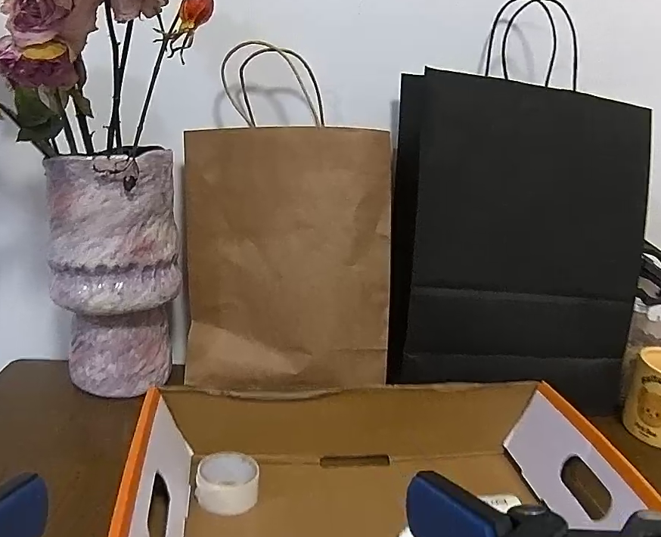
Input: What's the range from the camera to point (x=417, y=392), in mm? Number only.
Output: 446
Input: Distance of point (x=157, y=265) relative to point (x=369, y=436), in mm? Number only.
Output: 248
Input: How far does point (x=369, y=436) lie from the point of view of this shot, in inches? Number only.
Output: 18
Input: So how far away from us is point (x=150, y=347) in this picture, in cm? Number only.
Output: 54
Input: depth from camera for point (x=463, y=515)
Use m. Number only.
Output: 0.11
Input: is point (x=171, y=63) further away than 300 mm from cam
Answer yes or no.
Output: yes
